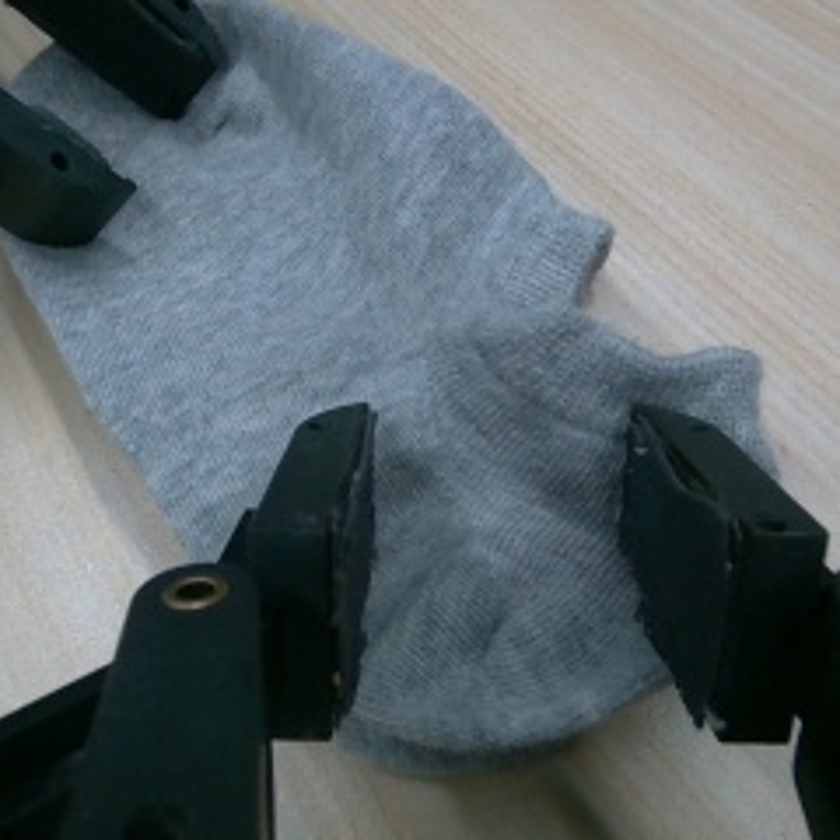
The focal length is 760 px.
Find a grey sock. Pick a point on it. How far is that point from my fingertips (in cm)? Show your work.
Where the fingertips would meet: pixel (492, 463), depth ≈ 11.2 cm
Grey sock: pixel (344, 257), depth ≈ 11.9 cm
Forward = object depth − fingertip depth = 11.9 − 11.2 = 0.7 cm
Right of the fingertips ≈ -2.3 cm
Down from the fingertips ≈ -3.2 cm
Straight-line distance = √(forward² + right² + down²) = √(0.7² + (-2.3)² + (-3.2)²) = 4.0 cm
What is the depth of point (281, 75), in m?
0.135
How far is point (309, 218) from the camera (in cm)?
12.6
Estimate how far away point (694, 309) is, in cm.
13.3
